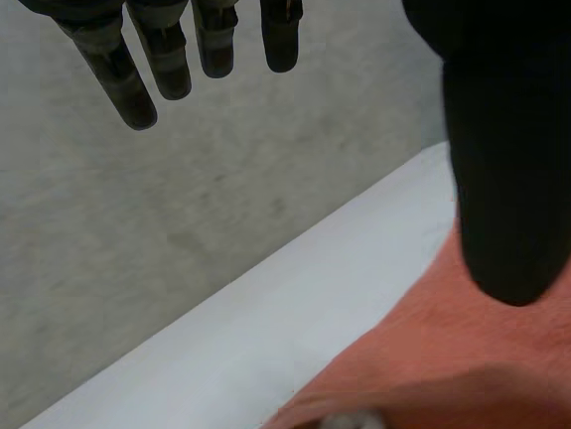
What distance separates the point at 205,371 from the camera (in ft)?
1.389

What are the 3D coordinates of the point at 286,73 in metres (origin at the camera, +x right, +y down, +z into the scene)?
(0.002, -0.276, 0.769)

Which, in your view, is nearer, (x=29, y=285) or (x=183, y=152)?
(x=29, y=285)

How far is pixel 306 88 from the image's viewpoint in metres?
0.789

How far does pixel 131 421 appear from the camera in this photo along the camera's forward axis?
404 mm

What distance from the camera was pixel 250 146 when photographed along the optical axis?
72.4cm

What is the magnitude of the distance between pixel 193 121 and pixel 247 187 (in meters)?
0.148

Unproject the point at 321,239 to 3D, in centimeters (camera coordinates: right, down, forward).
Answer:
(6.0, 4.3, 65.7)

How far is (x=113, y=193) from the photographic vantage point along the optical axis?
2.006ft

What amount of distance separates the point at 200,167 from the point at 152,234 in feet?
0.459

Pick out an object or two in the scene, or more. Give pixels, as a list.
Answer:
- towel [492, 375]

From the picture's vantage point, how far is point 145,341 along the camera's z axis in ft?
2.011

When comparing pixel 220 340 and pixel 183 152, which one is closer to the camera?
pixel 220 340

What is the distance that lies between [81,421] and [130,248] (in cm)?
24.7

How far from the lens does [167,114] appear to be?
0.658 m

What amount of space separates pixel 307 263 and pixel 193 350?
0.649ft

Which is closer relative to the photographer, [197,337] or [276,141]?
[197,337]

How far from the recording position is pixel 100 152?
0.607 m
